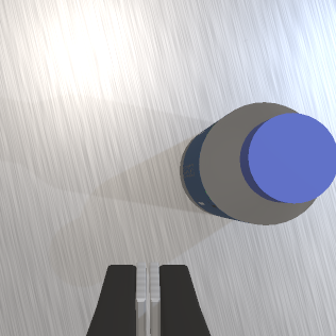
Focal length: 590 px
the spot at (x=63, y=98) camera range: 30.9 centimeters
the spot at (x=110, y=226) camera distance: 30.9 centimeters
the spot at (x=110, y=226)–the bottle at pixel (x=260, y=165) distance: 13.1 centimeters
